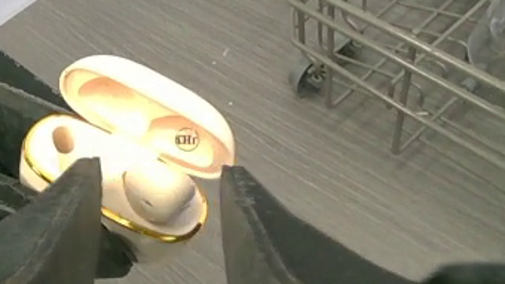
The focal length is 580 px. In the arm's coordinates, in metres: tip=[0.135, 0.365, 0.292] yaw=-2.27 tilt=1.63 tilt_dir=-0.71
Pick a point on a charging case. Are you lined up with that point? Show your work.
Charging case: at (131, 144)
Spot straight below the gripper: (157, 180)
Gap right in the image ~ -0.008 m
Gap up in the image ~ 0.014 m
Image right, in the arm's axes = (cos(yaw), sin(yaw)) = (cos(-2.27), sin(-2.27)) = (-0.644, -0.765)
Image up, in the arm's axes = (-sin(yaw), cos(yaw)) = (0.765, -0.644)
Move = gap right * image right + gap up * image up = -0.008 * (-0.644, -0.765) + 0.014 * (0.765, -0.644) = (0.016, -0.003) m
New position = tip + move = (0.135, 0.365) + (0.016, -0.003) = (0.151, 0.362) m
Distance to move = sqrt(0.016**2 + (-0.003)**2) = 0.016 m
Lined up (within 0.02 m)? 0.016 < 0.02, so yes
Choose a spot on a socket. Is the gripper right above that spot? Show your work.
Socket: at (60, 142)
Spot straight below the gripper: (157, 180)
Gap right in the image ~ -0.028 m
Gap up in the image ~ 0.016 m
Image right, in the arm's axes = (cos(yaw), sin(yaw)) = (cos(-2.27), sin(-2.27)) = (-0.644, -0.765)
Image up, in the arm's axes = (-sin(yaw), cos(yaw)) = (0.765, -0.644)
Move = gap right * image right + gap up * image up = -0.028 * (-0.644, -0.765) + 0.016 * (0.765, -0.644) = (0.030, 0.011) m
New position = tip + move = (0.135, 0.365) + (0.030, 0.011) = (0.165, 0.376) m
Distance to move = sqrt(0.030**2 + 0.011**2) = 0.032 m
Lined up (within 0.02 m)? 0.032 >= 0.02, so no
